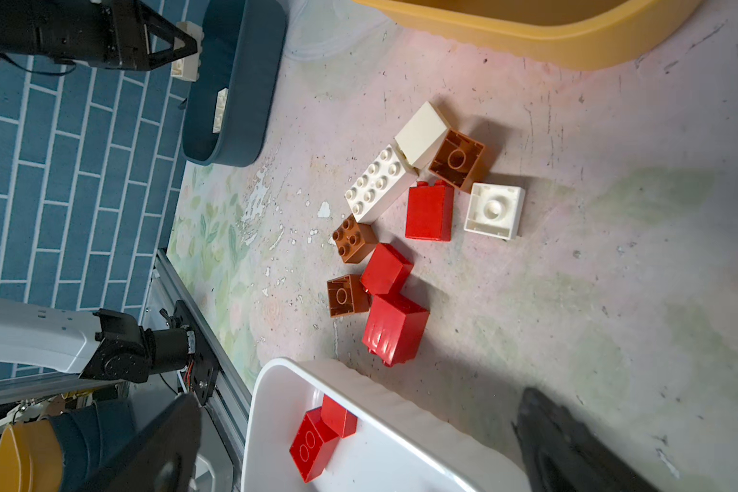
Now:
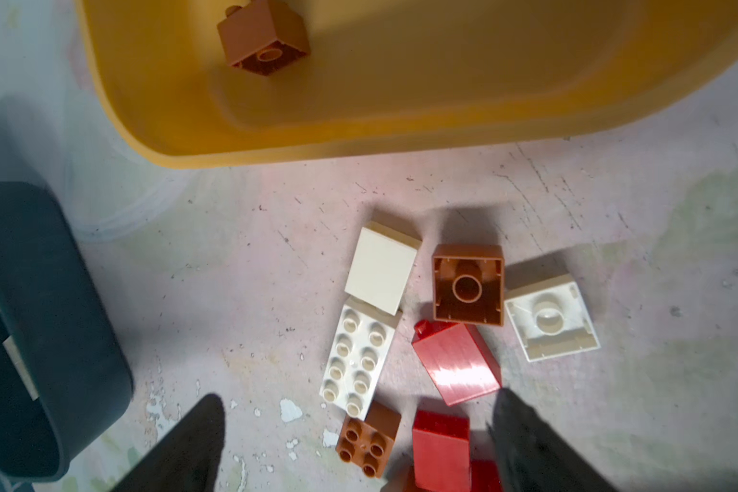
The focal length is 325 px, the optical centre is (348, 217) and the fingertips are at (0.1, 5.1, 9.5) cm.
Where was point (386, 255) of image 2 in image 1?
[428, 121]
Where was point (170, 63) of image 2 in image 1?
out of view
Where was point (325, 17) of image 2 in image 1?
out of view
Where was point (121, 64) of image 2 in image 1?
out of view
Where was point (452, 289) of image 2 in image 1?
[448, 156]
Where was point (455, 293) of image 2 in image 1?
[448, 160]
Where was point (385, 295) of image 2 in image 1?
[413, 149]
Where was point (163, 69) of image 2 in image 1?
out of view
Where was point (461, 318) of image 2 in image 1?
[443, 176]
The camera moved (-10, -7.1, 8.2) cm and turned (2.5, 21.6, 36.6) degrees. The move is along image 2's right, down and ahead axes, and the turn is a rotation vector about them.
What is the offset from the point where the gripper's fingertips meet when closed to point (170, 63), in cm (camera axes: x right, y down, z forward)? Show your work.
Same point in image 1: out of view, so can't triangulate
Estimated depth ~ 17.8 cm
Right of the camera ~ -9.8 cm
Down from the camera ~ -7.9 cm
From the fingertips = (right, down, depth) - fingertips = (-9.8, -7.9, 17.8) - (0.1, 5.1, 9.5) = (-9.9, -13.0, 8.3) cm
Is that point where the fingertips would close? no
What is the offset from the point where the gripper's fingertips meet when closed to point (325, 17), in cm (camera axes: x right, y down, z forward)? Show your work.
Same point in image 1: out of view, so can't triangulate
Estimated depth ~ 17.7 cm
Right of the camera ~ -1.2 cm
Down from the camera ~ -10.2 cm
From the fingertips = (right, down, depth) - fingertips = (-1.2, -10.2, 17.7) - (0.1, 5.1, 9.5) = (-1.3, -15.3, 8.2) cm
Is that point where the fingertips would close? no
